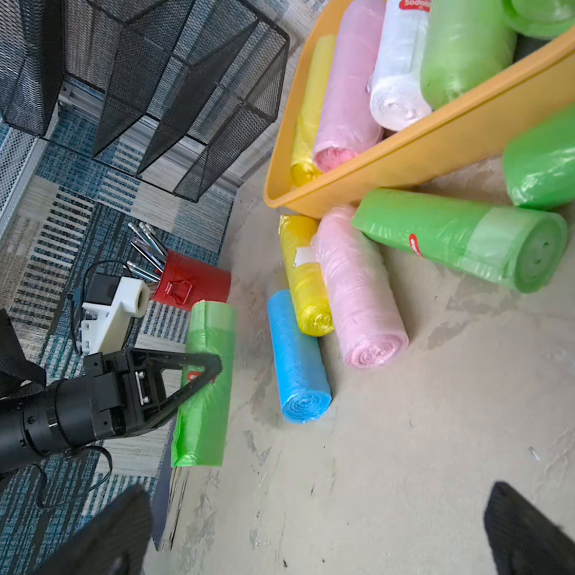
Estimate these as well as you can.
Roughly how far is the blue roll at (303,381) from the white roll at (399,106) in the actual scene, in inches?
8.5 inches.

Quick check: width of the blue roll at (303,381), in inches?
1.7 inches.

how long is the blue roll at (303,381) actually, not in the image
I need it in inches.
5.0 inches.

